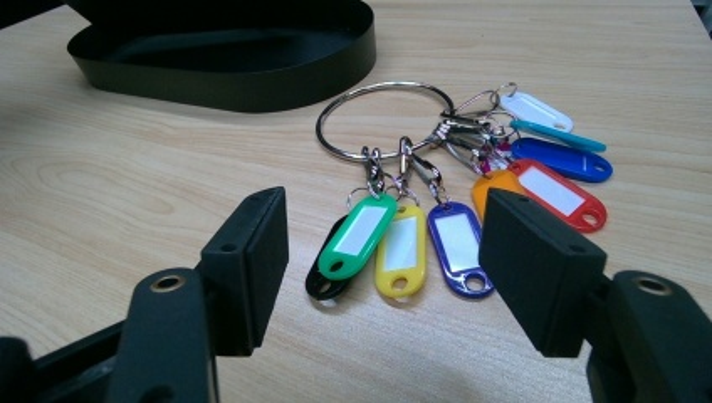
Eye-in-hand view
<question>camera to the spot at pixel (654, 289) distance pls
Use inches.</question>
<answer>The camera is 2.5 in from the spot at pixel (654, 289).</answer>
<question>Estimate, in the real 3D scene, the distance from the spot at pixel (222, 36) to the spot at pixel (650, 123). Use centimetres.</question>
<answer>Straight line: 36.9 cm.</answer>
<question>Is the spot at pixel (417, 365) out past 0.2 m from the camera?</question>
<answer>No</answer>
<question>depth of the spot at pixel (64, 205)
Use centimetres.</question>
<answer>Around 21.0 cm.</answer>
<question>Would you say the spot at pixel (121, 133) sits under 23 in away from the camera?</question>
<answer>Yes</answer>
